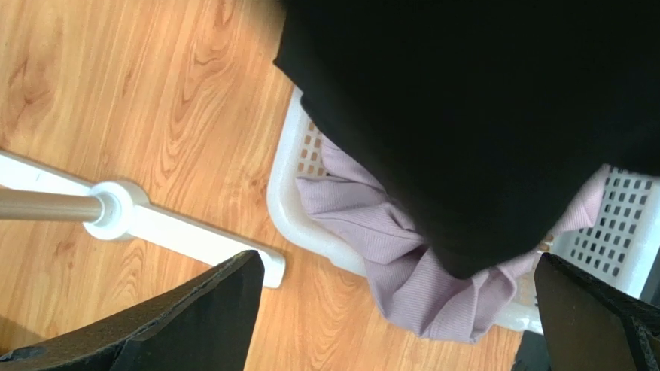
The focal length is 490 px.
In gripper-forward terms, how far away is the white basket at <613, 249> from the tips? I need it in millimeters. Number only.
106

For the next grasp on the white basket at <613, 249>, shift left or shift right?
right

